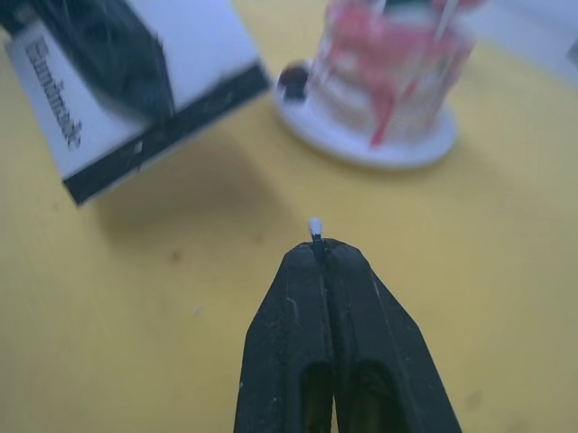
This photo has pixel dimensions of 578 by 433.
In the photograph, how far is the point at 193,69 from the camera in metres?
0.13

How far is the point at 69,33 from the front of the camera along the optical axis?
13.0 centimetres

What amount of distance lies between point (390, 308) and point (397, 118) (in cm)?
15.5

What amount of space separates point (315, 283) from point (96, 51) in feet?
0.39

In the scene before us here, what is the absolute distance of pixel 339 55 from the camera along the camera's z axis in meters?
0.19

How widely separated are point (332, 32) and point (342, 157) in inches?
2.72

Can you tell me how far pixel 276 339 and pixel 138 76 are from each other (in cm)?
10.8

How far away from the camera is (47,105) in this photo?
0.447ft

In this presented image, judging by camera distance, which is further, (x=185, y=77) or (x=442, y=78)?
(x=442, y=78)

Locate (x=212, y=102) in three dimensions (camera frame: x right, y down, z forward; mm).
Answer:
(-28, -41, 128)

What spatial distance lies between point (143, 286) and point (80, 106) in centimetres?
7.2

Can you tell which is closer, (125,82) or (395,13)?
(125,82)

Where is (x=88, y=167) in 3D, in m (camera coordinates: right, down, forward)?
(-0.074, -0.017, 0.128)

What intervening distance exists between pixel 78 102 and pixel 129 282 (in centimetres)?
7.1

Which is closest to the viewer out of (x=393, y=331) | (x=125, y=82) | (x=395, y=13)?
(x=393, y=331)

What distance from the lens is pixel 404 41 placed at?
0.18 meters

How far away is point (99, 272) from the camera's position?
0.14m

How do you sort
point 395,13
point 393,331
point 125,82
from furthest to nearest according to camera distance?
point 395,13, point 125,82, point 393,331

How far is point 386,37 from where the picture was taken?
6.93 inches

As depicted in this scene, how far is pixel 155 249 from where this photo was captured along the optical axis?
149 mm

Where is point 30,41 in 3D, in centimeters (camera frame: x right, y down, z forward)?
(-10.6, -7.0, 14.2)

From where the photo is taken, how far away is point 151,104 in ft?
0.41
